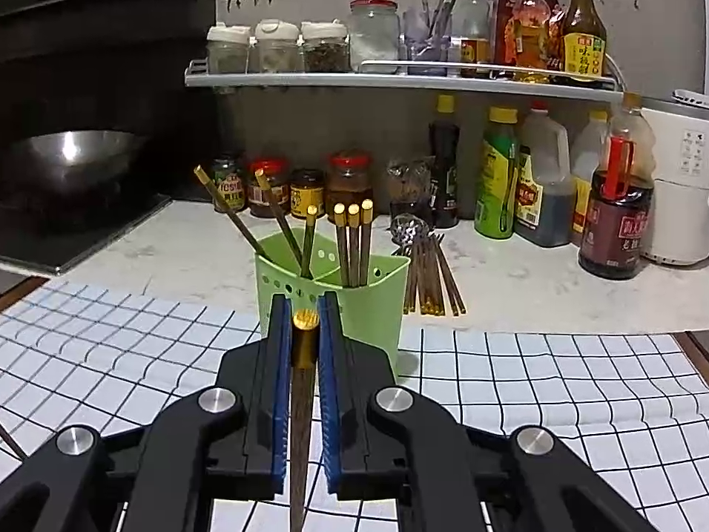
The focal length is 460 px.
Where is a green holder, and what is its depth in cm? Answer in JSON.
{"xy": [371, 312], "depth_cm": 37.4}
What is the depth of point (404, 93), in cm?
85.0
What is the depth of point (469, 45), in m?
0.735
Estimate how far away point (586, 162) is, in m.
0.716
